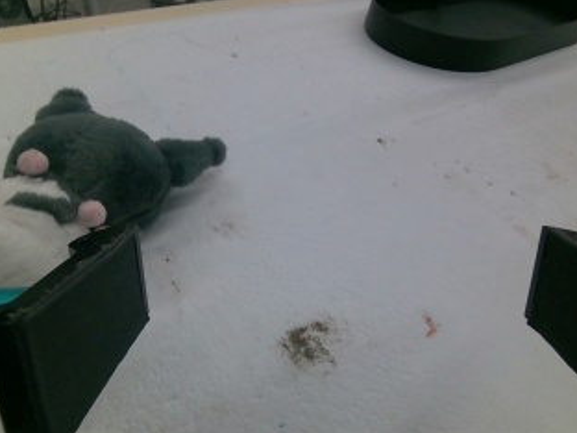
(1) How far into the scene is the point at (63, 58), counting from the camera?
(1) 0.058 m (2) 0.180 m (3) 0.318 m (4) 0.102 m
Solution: (3) 0.318 m
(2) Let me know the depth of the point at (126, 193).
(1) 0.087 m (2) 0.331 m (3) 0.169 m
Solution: (3) 0.169 m
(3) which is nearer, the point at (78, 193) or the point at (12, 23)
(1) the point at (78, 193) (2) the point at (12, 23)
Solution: (1) the point at (78, 193)
